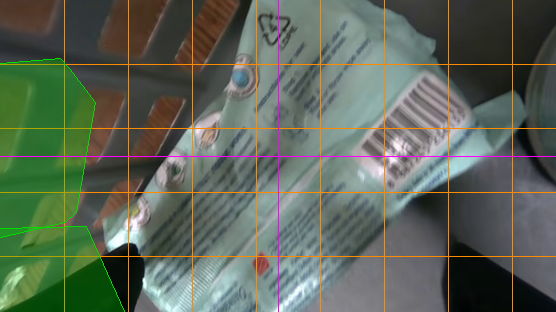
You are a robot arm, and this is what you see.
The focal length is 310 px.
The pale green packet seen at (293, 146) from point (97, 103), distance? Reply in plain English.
About 2.1 inches.
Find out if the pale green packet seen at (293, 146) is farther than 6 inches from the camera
no
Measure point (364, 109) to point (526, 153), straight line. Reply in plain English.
1.9 inches or so.
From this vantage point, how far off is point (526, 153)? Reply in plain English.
Close to 3.4 inches.
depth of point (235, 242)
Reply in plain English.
Close to 3.7 inches.
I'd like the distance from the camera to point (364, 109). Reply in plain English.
3.2 inches from the camera.
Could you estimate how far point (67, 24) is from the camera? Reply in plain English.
I'd estimate 2.4 inches.
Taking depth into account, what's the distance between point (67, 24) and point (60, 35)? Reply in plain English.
Approximately 0.1 inches.
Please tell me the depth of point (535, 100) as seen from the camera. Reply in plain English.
2.9 inches.
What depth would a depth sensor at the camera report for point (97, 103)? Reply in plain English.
Roughly 3.1 inches.
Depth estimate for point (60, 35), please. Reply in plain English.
Somewhere near 2.4 inches.
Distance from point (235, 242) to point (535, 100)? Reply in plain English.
roughly 3.5 inches
